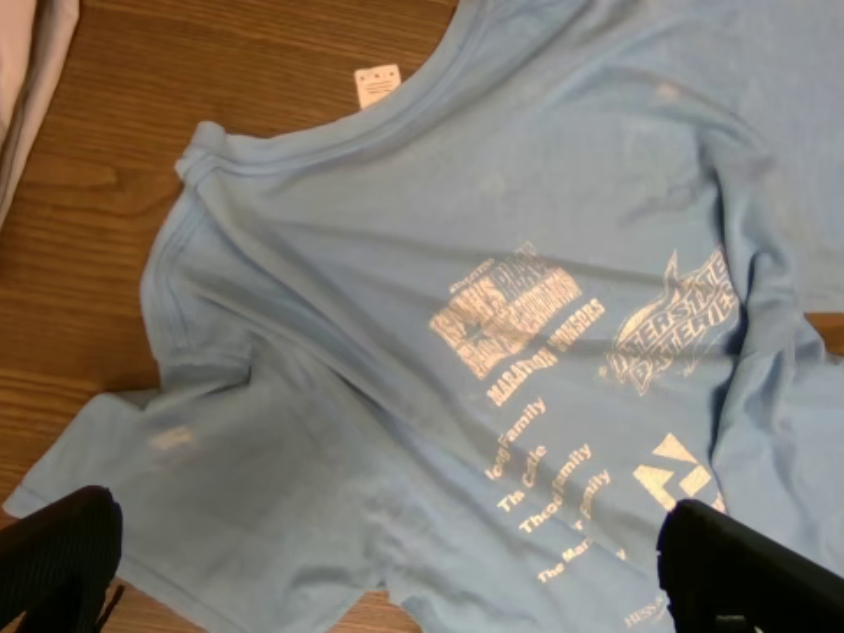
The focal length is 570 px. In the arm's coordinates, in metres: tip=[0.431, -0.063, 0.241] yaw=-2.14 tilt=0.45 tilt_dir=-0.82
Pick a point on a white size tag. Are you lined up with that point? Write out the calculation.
White size tag: pixel (378, 80)
Where the gripper would land: (343, 366)
Error right in the image: about 0.019 m
Error up in the image: about 0.167 m
Image right, in the arm's axes = (cos(yaw), sin(yaw)) = (cos(-2.14), sin(-2.14)) = (-0.539, -0.842)
Image up, in the arm's axes = (-sin(yaw), cos(yaw)) = (0.842, -0.539)
Move = error right * image right + error up * image up = 0.019 * (-0.539, -0.842) + 0.167 * (0.842, -0.539) = (0.130, -0.106) m
Goal = tip + move = (0.431, -0.063) + (0.130, -0.106) = (0.561, -0.169) m
Length of the move = sqrt(0.130^2 + (-0.106)^2) = 0.168 m
Lined up (within 0.02 m)? 0.168 >= 0.02, so no
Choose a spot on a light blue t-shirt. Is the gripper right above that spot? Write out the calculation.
Light blue t-shirt: pixel (484, 282)
Where the gripper would land: (343, 366)
Error right in the image: about 0.084 m
Error up in the image: about 0.050 m
Image right, in the arm's axes = (cos(yaw), sin(yaw)) = (cos(-2.14), sin(-2.14)) = (-0.539, -0.842)
Image up, in the arm's axes = (-sin(yaw), cos(yaw)) = (0.842, -0.539)
Move = error right * image right + error up * image up = 0.084 * (-0.539, -0.842) + 0.050 * (0.842, -0.539) = (-0.003, -0.098) m
Goal = tip + move = (0.431, -0.063) + (-0.003, -0.098) = (0.428, -0.161) m
Length of the move = sqrt((-0.003)^2 + (-0.098)^2) = 0.098 m
Lined up (within 0.02 m)? 0.098 >= 0.02, so no
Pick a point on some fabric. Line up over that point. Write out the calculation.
Fabric: pixel (14, 34)
Where the gripper would land: (343, 366)
Error right in the image: about -0.166 m
Error up in the image: about 0.168 m
Image right, in the arm's axes = (cos(yaw), sin(yaw)) = (cos(-2.14), sin(-2.14)) = (-0.539, -0.842)
Image up, in the arm's axes = (-sin(yaw), cos(yaw)) = (0.842, -0.539)
Move = error right * image right + error up * image up = -0.166 * (-0.539, -0.842) + 0.168 * (0.842, -0.539) = (0.231, 0.049) m
Goal = tip + move = (0.431, -0.063) + (0.231, 0.049) = (0.662, -0.014) m
Length of the move = sqrt(0.231^2 + 0.049^2) = 0.236 m
Already lined up (within 0.02 m)? 0.236 >= 0.02, so no
